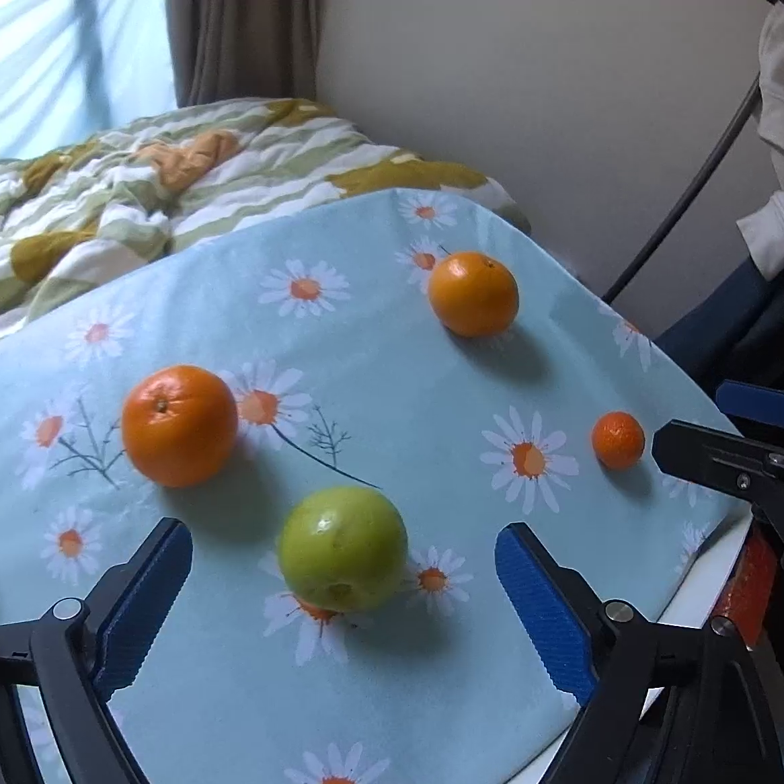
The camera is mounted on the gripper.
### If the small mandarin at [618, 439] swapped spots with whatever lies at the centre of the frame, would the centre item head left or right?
right

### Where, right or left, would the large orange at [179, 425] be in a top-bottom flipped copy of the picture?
left

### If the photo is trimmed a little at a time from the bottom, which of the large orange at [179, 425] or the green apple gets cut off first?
the green apple

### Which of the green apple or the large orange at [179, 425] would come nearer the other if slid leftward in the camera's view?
the green apple

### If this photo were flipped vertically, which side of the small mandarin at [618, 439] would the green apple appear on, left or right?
left

